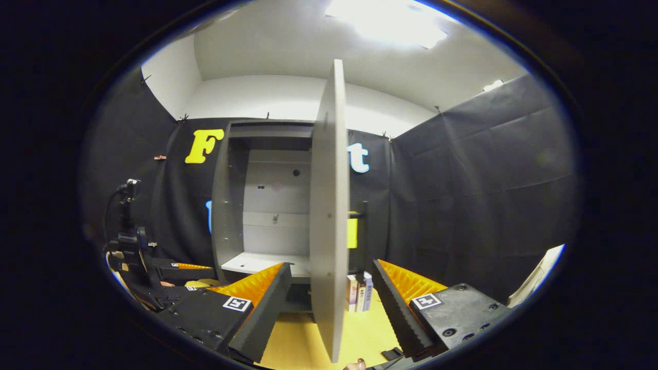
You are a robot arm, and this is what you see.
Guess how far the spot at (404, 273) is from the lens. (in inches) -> 4.2in
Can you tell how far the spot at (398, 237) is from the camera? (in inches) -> 40.1in
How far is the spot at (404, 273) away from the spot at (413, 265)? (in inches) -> 38.5in
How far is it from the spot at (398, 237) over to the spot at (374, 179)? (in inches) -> 19.8in
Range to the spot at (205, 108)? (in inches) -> 48.5in
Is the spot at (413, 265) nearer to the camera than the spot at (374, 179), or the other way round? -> The spot at (413, 265)
